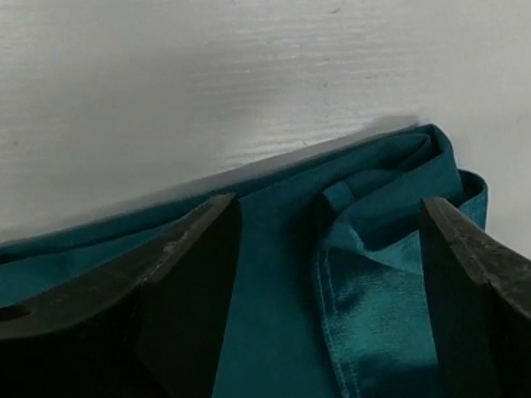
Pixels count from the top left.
**Question:** What's the fingertip-to-target distance if the target is the cloth at pixel column 328, row 392? Roughly is fine.
**Answer:** 5 inches.

